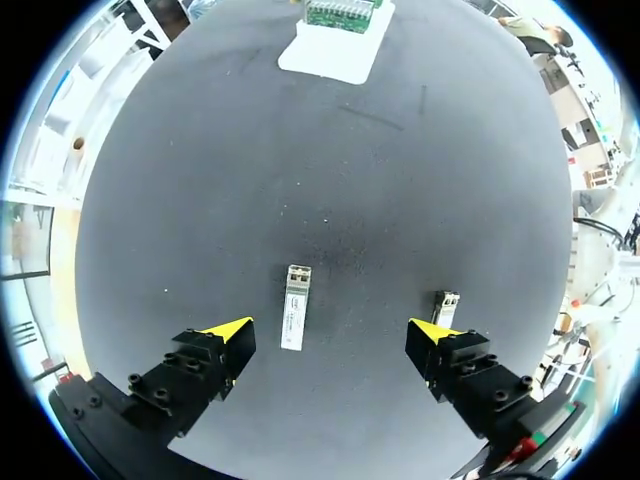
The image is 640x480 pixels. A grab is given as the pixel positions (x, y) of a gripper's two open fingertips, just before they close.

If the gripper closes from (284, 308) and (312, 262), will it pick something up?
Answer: No

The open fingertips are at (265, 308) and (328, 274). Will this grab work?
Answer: Yes

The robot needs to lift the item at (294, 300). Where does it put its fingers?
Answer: [[268, 305], [322, 313]]

